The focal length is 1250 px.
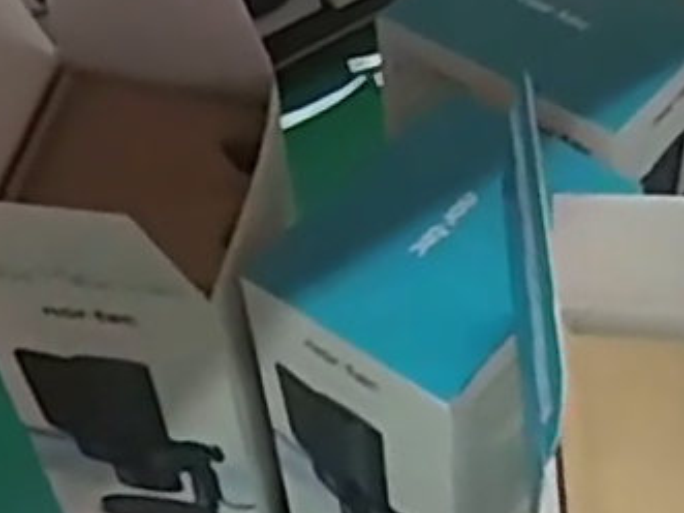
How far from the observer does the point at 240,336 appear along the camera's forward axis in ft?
1.885

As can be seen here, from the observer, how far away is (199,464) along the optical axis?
2.113 ft

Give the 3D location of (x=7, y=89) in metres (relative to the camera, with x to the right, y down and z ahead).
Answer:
(-0.158, -0.079, 0.607)

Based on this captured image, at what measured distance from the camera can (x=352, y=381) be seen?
536mm

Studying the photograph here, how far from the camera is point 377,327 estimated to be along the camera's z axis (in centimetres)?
52.3

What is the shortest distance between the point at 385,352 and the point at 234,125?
164 mm

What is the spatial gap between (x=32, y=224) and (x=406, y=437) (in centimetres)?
17.9

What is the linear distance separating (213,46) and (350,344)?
17.4cm

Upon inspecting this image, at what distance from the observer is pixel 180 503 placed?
0.684 meters

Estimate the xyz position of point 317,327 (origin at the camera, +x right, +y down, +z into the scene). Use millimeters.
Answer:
(-10, 30, 528)

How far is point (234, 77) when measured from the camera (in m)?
0.615

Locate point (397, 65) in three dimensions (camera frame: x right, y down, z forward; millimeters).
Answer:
(30, -101, 660)

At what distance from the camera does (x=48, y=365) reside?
23.83 inches

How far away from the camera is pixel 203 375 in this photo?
585 mm

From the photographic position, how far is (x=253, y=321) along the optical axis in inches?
22.28
